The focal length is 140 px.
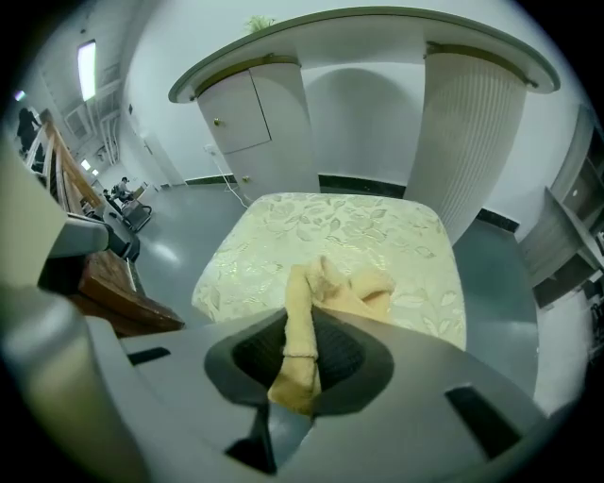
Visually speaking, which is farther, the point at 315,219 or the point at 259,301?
the point at 315,219

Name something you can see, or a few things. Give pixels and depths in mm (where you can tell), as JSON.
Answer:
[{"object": "curved white desk", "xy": [377, 57]}, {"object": "yellow cloth", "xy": [300, 325], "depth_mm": 89}]

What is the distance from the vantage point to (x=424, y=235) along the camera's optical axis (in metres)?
0.150

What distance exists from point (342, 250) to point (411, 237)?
92 millimetres

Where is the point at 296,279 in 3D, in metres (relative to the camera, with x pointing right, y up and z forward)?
(-0.004, -0.032, 0.111)

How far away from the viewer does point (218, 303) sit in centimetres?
14.6

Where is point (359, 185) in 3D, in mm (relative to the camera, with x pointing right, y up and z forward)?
(383, 370, 891)

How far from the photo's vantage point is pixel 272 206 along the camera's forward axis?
0.244 m

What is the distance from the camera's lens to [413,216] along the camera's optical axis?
173 mm

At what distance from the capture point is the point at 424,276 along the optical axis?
0.393 ft

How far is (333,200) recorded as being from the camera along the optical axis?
22.3 cm

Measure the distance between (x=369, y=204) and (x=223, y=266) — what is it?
0.231 m

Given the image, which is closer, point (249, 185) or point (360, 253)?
point (360, 253)

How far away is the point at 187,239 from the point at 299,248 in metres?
1.297

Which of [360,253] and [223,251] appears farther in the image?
[223,251]

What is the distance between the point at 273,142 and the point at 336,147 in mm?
527

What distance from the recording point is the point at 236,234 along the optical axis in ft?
0.708

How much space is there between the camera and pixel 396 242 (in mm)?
152
